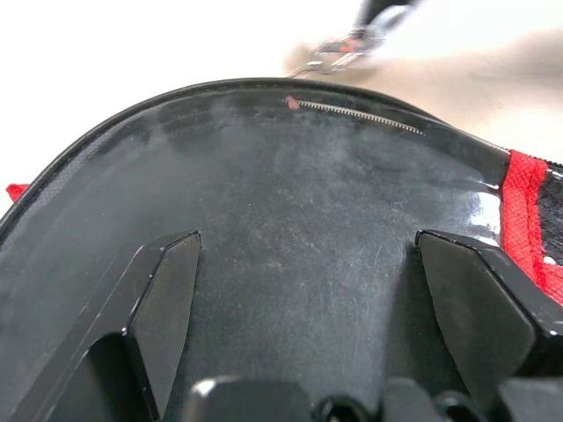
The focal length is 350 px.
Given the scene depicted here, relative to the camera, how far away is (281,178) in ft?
0.419

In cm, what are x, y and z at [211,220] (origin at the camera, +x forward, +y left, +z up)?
(11.6, 2.4, -0.3)

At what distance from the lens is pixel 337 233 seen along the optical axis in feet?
0.369

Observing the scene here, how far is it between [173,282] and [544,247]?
0.105 metres

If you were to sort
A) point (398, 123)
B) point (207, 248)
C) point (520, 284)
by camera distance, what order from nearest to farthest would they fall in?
point (520, 284) → point (207, 248) → point (398, 123)

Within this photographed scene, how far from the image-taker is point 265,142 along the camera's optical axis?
0.139m

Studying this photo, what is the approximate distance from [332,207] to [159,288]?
6.8 cm

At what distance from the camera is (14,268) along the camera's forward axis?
0.106 m

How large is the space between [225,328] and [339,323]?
0.031m

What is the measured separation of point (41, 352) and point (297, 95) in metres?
0.129

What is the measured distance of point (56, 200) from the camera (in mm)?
121

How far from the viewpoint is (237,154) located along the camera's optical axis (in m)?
0.136

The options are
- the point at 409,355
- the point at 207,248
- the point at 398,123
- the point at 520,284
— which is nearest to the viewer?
the point at 520,284

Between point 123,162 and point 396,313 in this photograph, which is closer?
point 396,313

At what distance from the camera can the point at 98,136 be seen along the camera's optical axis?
0.462 feet

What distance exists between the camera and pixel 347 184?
0.409ft

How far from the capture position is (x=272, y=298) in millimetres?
100

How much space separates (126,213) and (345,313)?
0.080 m

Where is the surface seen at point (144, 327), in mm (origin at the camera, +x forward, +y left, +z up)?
(62, 25, -21)

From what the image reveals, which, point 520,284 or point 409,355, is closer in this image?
point 520,284

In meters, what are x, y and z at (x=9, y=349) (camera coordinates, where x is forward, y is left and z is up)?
(0.092, 0.073, -0.037)

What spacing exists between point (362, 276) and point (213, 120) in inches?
3.55

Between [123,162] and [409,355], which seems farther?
[123,162]
